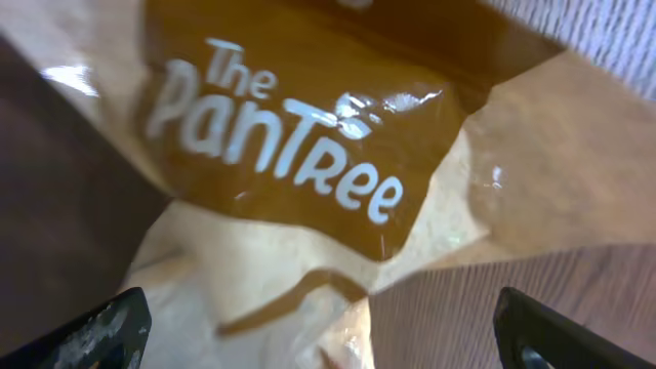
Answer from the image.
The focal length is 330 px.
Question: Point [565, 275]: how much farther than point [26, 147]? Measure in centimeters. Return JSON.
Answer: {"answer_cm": 2.0}

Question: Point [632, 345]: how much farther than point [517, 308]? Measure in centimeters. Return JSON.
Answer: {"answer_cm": 7.9}

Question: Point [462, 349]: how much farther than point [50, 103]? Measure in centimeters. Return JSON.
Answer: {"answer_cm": 3.3}

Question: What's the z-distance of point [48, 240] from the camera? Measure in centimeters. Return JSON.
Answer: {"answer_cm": 14.3}

